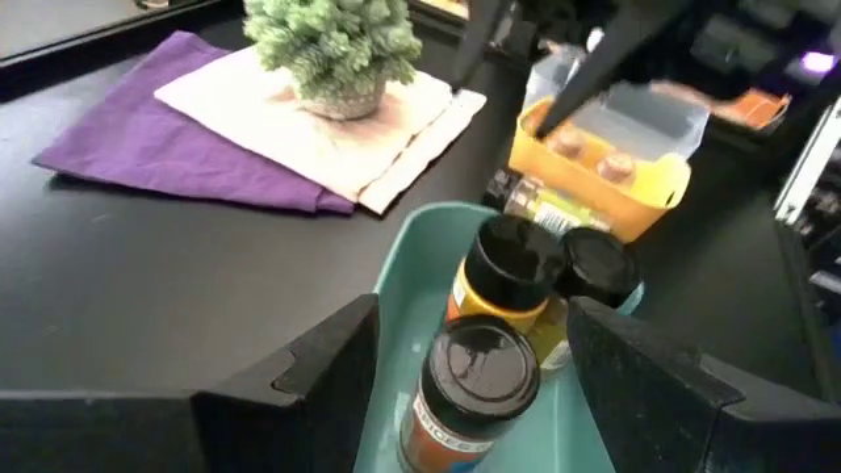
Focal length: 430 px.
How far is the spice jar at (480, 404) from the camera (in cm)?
16.5
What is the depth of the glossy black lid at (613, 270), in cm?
22.4
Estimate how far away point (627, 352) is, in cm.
7.4
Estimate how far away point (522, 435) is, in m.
0.260
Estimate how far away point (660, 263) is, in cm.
39.3
